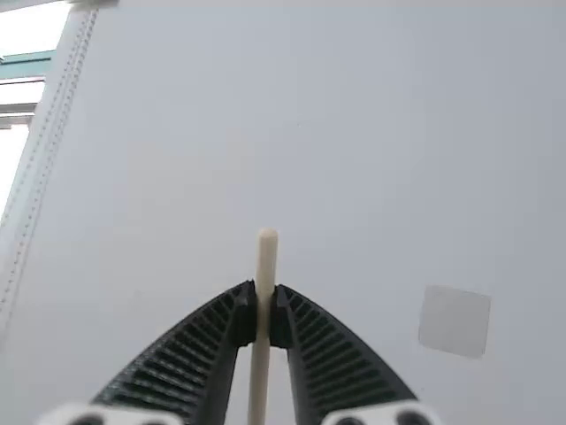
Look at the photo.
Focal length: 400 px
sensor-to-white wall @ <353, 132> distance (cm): 48
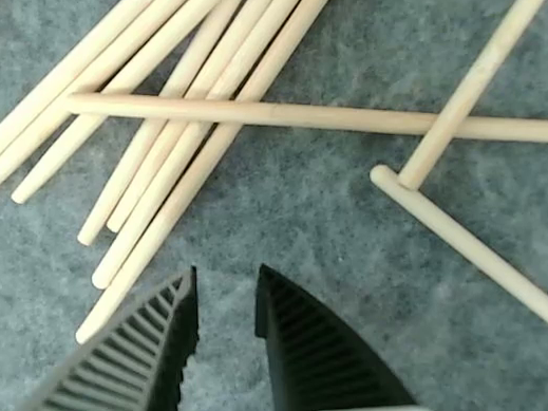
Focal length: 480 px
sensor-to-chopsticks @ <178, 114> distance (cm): 13
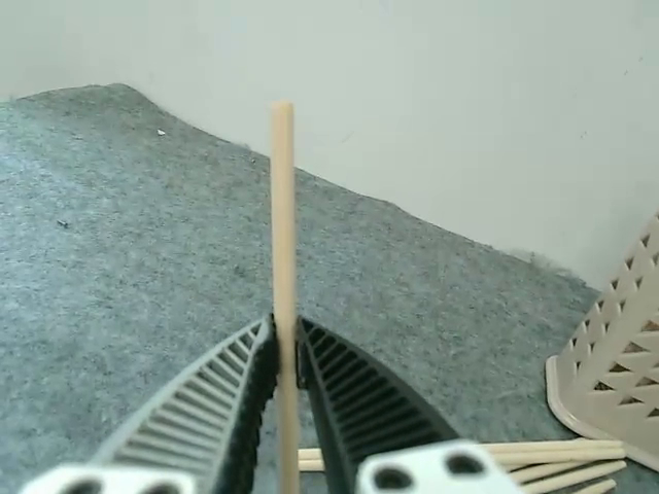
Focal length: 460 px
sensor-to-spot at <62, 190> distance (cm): 32
